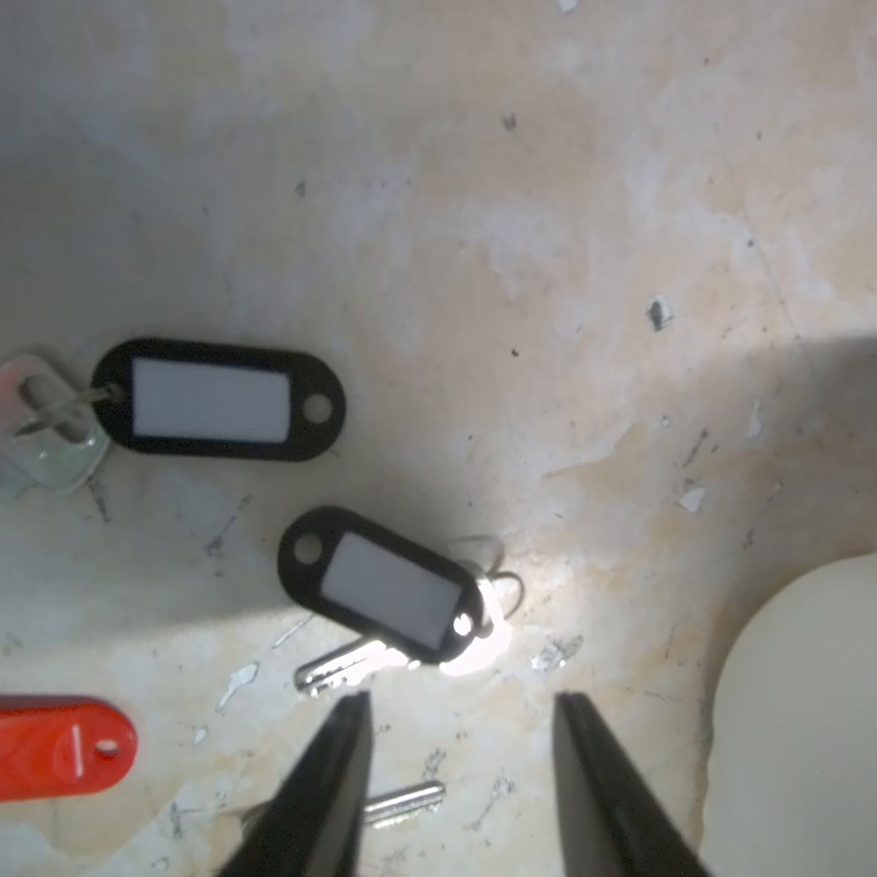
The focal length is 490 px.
Prompt: is the black-tagged key at (198, 400) thinner than 1.1 centimetres across
Response: No.

Prompt: please estimate depth for the black-tagged key at (198, 400)
Give it in cm.
Response: 10.3 centimetres.

